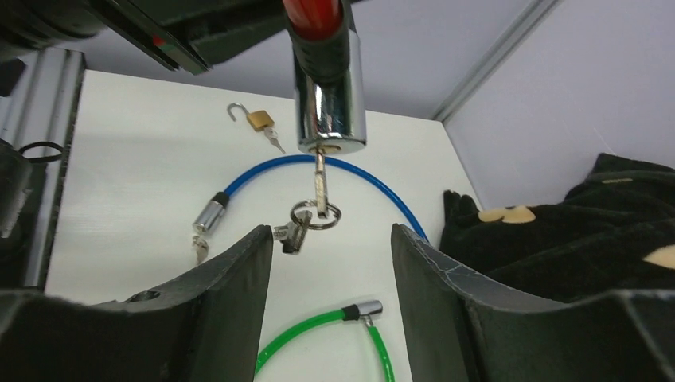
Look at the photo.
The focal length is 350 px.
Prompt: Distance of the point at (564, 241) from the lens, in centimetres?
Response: Somewhere near 42.5 centimetres.

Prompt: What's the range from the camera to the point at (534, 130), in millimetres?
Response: I'd estimate 639 millimetres.

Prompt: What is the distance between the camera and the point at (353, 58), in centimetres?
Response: Roughly 11.6 centimetres.

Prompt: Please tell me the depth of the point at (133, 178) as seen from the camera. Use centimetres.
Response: 44.7 centimetres from the camera.

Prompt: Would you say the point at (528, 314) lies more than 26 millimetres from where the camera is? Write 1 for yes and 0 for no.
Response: 1

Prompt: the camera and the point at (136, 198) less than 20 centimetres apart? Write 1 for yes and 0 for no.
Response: 0

